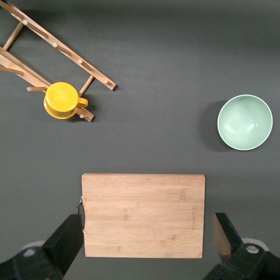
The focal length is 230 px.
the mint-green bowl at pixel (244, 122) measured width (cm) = 13.4
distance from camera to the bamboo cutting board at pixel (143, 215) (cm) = 61.7
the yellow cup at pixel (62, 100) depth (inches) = 19.2
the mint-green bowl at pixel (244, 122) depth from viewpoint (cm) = 58.8
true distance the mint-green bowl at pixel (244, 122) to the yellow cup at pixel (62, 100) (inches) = 17.5
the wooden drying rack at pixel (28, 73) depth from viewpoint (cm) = 52.6
